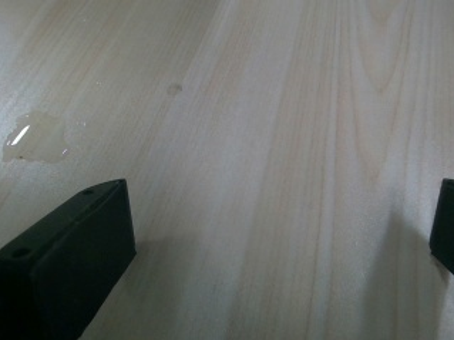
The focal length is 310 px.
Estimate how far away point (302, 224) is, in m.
0.10
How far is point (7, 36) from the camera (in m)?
0.14
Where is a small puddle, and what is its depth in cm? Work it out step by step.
Pixel: (36, 138)
Edges: (7, 136), (63, 136)
Size in the image = 63 - 7 = 56 px
Physical size ≈ 2.1 cm
Depth = focal length × physical size / size in the image = 310 × 2.1 / 56 = 11.6 cm
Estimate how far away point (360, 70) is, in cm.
13.0
